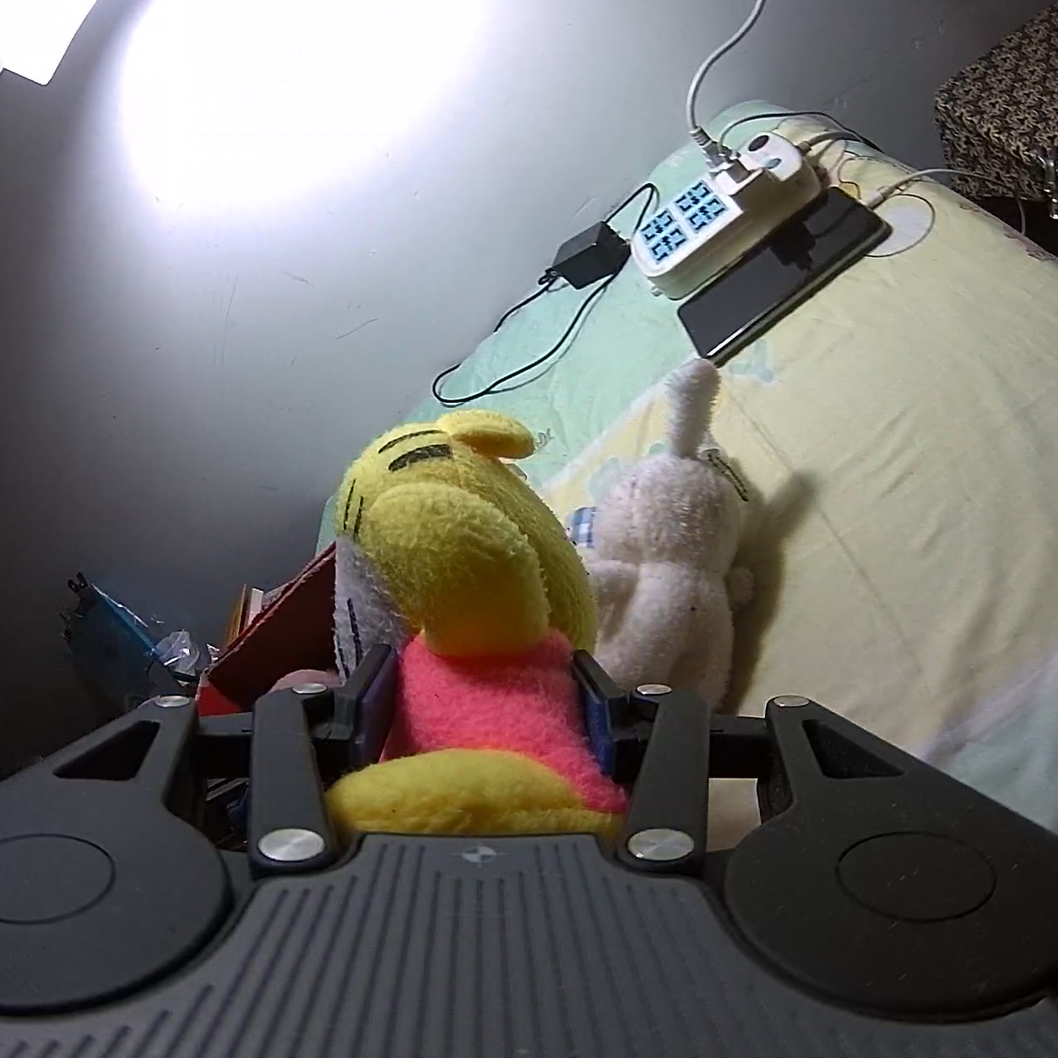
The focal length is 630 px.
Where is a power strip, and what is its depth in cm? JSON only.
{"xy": [729, 209], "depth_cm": 42.4}
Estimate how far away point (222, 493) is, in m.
0.89
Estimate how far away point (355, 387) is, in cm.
78.7
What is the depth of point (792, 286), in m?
0.37
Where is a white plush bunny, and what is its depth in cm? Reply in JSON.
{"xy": [668, 583], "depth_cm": 28.3}
